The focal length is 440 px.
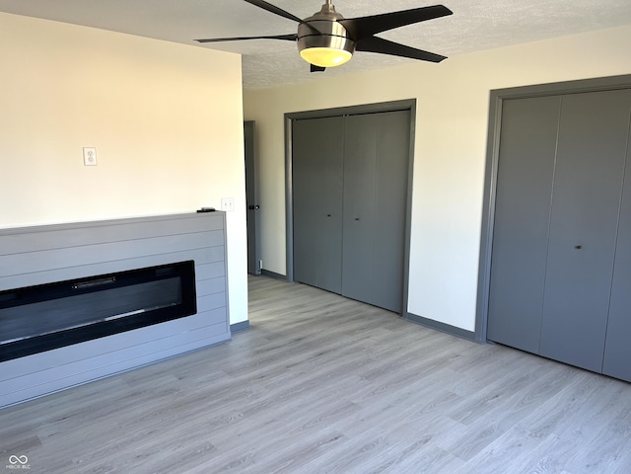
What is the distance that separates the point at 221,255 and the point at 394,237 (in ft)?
5.71

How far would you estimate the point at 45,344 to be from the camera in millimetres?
2805

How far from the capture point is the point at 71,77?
9.21ft

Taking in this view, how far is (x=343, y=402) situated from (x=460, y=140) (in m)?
2.26

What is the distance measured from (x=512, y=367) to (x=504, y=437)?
94 cm

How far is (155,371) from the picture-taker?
316 cm

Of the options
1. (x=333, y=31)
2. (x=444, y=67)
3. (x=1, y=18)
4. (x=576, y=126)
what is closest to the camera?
(x=333, y=31)

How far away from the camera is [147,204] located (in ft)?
10.6

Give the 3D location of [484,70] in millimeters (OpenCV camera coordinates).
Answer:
(1310, -1287, 3404)

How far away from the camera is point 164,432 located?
2.46 metres

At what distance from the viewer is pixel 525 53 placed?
318cm

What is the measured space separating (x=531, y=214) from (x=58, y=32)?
136 inches

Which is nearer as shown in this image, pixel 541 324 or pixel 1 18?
pixel 1 18

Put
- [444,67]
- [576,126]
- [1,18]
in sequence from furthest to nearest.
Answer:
[444,67], [576,126], [1,18]

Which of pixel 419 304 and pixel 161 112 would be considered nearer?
pixel 161 112

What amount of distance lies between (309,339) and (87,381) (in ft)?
5.53

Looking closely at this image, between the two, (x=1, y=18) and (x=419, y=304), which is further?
(x=419, y=304)

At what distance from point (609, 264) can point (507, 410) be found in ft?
4.04

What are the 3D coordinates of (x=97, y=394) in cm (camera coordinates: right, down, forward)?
(-141, 102, 285)

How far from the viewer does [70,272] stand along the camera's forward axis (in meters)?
2.83

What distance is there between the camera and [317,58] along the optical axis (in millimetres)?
1854

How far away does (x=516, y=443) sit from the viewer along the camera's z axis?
237 centimetres

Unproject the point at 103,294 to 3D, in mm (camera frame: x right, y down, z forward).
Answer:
(-1477, 401, 3055)
